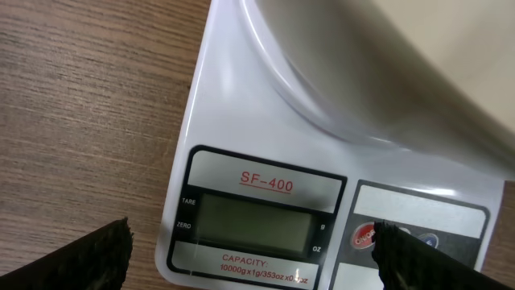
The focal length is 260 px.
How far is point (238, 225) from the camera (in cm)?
11.0
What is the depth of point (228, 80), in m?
0.108
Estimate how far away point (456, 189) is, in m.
0.119
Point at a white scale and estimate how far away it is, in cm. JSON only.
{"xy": [282, 192], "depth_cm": 11.1}
